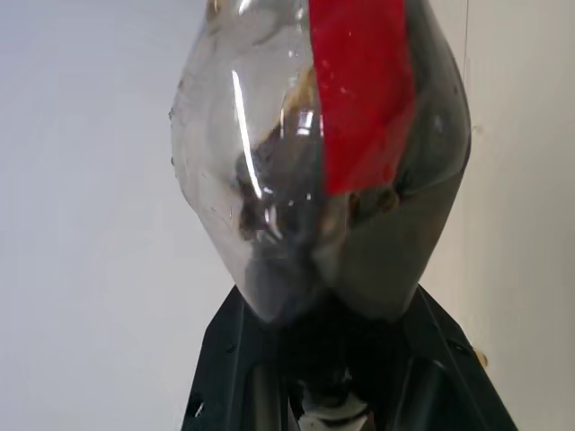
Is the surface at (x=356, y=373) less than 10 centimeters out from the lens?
yes
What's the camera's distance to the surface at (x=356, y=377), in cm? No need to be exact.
7
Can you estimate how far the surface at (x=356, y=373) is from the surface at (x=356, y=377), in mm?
1
